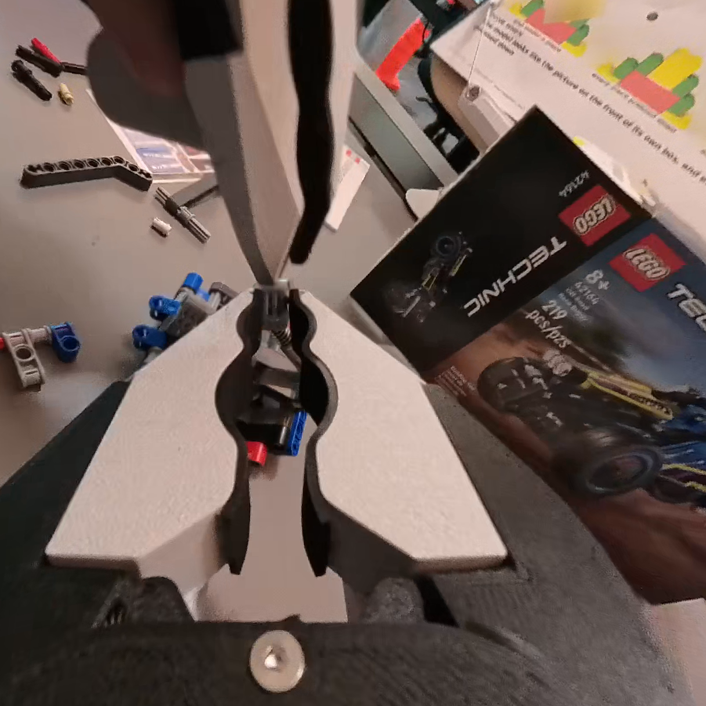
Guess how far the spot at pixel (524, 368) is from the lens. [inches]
Roughly 11 in
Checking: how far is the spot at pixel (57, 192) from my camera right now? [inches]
Roughly 8 in
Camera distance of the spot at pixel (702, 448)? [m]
Roughly 0.26 m
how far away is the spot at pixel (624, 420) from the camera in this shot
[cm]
Roughly 27 cm
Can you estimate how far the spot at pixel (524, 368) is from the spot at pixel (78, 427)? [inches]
Roughly 9 in
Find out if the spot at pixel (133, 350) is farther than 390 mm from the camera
No
